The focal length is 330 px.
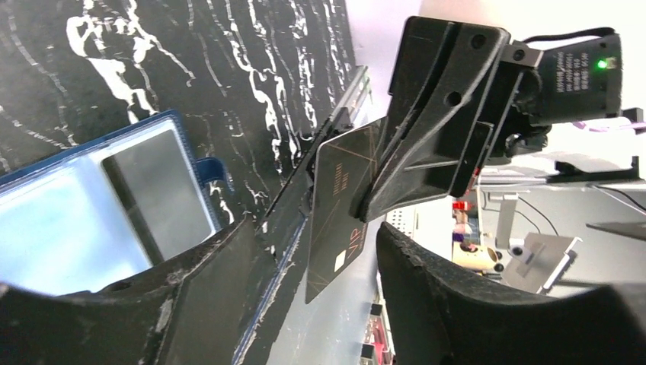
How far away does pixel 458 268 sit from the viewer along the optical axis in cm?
9.1

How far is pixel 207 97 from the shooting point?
0.27 m

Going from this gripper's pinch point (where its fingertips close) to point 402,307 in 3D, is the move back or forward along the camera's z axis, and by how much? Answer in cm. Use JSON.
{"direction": "back", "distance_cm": 5.1}

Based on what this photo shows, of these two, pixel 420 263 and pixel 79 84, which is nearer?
pixel 420 263

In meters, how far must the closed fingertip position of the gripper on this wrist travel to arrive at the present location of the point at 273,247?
0.23

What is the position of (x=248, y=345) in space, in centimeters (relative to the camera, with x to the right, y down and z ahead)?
(-6.7, 15.7, 32.1)

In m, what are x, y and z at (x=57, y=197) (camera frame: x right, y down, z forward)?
(-0.125, 0.006, 0.157)

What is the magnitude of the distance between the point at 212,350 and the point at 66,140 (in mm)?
146

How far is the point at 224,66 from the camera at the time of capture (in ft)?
0.95

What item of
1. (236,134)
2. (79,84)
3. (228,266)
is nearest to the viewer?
(228,266)

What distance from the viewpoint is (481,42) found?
0.18 metres

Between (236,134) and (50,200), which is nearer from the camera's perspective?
(50,200)

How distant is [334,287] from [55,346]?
0.54 metres

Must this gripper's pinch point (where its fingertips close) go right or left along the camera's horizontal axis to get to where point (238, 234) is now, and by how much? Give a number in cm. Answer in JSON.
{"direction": "left", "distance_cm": 2.7}

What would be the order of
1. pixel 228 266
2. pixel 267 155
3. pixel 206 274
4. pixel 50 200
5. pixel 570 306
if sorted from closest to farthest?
pixel 570 306 → pixel 206 274 → pixel 228 266 → pixel 50 200 → pixel 267 155

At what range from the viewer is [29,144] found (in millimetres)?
155

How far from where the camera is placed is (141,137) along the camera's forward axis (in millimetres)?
201

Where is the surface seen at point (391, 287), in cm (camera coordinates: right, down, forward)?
(2.5, 3.5, 11.2)

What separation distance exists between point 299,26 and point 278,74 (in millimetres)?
95

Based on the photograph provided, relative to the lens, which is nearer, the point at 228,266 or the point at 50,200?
the point at 228,266

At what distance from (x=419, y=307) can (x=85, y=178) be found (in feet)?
0.57

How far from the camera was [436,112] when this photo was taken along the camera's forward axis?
177mm

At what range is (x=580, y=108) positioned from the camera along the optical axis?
0.22 meters

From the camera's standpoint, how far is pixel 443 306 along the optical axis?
6.7 centimetres

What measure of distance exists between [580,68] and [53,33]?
30.6 centimetres

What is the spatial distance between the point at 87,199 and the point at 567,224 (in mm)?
1016

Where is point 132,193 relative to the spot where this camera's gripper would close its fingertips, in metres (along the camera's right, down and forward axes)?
(-0.108, -0.013, 0.047)
